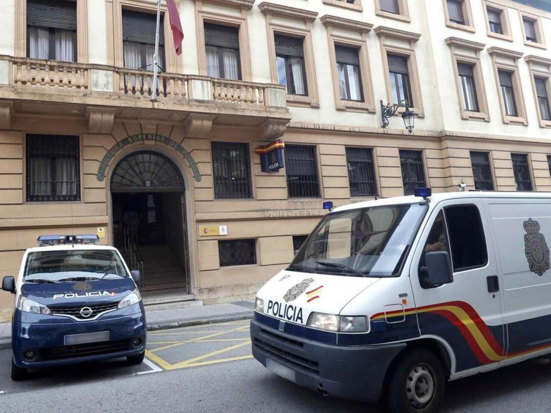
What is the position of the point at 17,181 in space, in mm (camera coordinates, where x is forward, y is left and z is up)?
(12122, 6718, 647)

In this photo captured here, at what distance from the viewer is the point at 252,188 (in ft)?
48.3

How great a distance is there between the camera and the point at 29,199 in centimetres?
1234

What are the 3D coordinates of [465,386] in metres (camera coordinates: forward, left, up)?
(4.80, -2.08, -1.98)

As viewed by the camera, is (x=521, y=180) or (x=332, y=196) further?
(x=521, y=180)

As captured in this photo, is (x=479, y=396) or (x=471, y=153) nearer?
(x=479, y=396)

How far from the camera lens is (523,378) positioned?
5.03 metres

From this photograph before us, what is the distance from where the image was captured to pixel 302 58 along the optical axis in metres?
16.5

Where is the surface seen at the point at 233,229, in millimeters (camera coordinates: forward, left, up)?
(14079, 1312, -720)

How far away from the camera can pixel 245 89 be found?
14.0 m

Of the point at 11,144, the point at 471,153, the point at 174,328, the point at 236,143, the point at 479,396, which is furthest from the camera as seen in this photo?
the point at 471,153

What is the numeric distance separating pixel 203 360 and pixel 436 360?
3.77 m

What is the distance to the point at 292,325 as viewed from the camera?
4178 mm

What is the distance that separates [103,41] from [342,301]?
1255cm

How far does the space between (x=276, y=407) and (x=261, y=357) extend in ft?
1.68

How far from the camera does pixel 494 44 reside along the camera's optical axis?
66.7 ft

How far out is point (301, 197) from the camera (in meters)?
15.4

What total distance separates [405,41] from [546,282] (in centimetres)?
1581

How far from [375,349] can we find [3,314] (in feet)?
35.6

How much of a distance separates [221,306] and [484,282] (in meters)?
9.53

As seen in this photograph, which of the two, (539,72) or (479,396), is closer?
(479,396)

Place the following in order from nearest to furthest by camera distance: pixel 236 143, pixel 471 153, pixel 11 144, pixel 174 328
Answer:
pixel 174 328 → pixel 11 144 → pixel 236 143 → pixel 471 153

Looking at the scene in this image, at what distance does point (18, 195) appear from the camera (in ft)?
39.6
